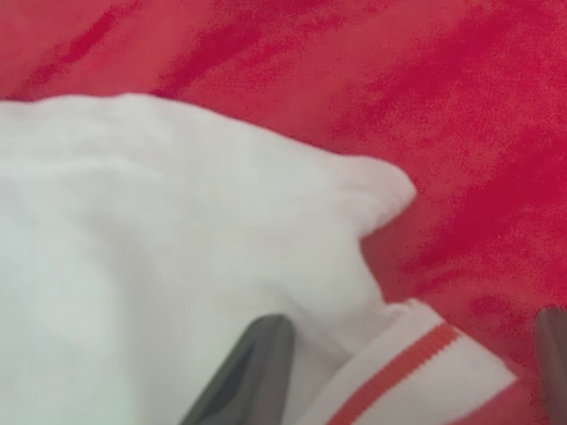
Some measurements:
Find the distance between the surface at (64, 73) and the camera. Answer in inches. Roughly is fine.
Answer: It's 6 in away.
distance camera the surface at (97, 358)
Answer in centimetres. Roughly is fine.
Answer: 11 cm from the camera.
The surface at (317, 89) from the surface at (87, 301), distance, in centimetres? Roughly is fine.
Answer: It's about 6 cm.
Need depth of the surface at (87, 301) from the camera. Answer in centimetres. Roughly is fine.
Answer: Looks like 11 cm.
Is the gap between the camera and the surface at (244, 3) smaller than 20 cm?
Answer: yes
